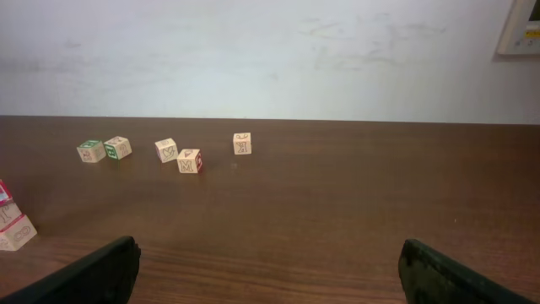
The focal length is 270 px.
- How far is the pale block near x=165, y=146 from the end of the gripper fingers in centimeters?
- 42.1 cm.
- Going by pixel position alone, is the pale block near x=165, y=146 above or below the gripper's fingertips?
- Above.
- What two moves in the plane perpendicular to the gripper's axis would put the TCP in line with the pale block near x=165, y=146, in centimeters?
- Left by 17.9 cm, down by 11.9 cm.
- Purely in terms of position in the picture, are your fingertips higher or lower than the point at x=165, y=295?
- Higher.
